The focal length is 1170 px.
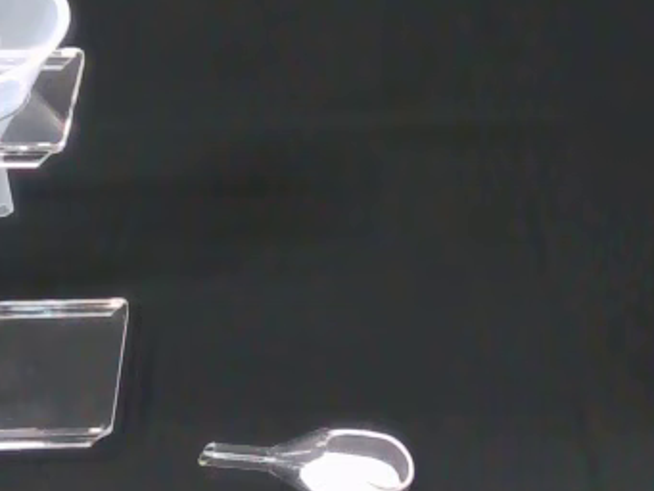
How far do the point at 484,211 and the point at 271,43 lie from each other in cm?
23.8

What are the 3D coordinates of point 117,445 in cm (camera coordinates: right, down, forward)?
(-10.7, 10.2, 60.8)

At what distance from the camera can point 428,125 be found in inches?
31.60

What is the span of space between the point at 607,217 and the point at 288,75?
255 mm

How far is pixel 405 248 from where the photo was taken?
0.71m

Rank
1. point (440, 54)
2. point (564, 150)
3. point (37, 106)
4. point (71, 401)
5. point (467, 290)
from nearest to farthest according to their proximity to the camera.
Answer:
point (37, 106), point (71, 401), point (467, 290), point (564, 150), point (440, 54)

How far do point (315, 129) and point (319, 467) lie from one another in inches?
11.00

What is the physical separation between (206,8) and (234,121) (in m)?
0.15

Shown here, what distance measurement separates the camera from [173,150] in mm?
783

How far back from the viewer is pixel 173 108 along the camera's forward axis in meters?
0.82

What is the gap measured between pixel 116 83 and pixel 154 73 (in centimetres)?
2.9

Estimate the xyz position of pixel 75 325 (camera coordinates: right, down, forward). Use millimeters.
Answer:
(-142, 45, 668)

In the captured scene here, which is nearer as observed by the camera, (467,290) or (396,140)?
(467,290)

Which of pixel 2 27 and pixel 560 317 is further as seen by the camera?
pixel 560 317

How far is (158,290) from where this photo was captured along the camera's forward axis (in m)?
0.69

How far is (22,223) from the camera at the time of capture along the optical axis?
0.73 metres

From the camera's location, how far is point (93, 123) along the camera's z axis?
0.80 metres

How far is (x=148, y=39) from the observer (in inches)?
34.66

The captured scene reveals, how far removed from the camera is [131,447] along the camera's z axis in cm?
60.8

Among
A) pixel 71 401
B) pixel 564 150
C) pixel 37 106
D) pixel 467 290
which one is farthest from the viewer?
pixel 564 150

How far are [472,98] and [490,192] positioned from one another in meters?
0.10

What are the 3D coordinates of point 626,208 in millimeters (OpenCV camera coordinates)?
(189, -24, 741)

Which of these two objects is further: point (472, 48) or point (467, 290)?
point (472, 48)
